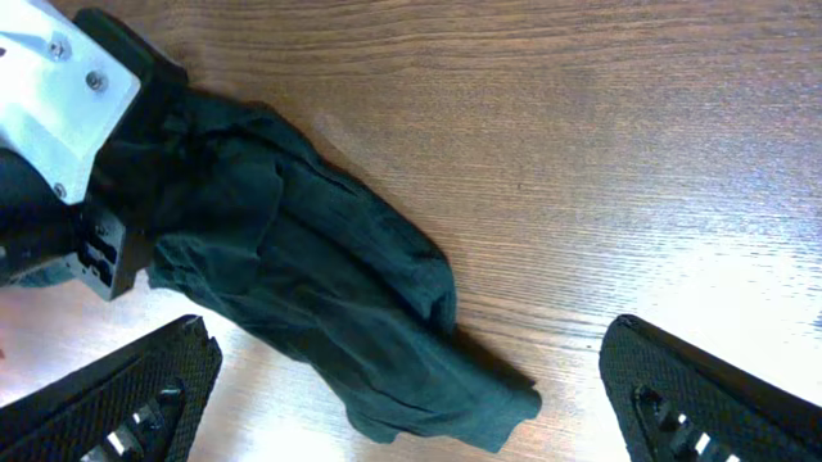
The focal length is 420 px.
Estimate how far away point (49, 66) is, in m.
0.167
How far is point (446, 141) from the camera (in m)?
0.239
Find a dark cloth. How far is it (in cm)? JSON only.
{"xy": [287, 249], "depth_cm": 29.1}
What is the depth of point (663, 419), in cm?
8.2
